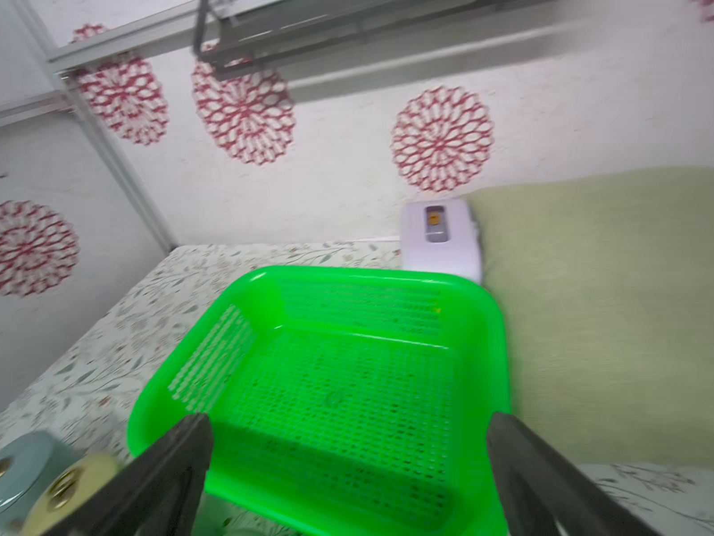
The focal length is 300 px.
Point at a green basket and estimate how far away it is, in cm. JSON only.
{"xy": [342, 369], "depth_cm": 42.5}
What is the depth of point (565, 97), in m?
0.453
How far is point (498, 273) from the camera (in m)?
0.370
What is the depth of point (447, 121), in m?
0.514
